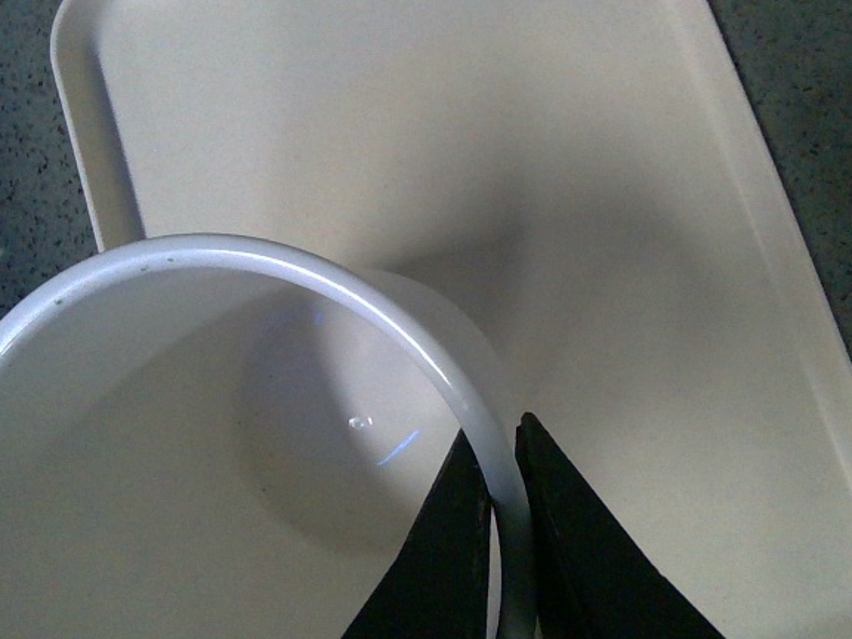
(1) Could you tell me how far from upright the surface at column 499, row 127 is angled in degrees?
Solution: 90 degrees
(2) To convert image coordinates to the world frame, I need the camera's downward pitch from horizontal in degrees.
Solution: 85 degrees
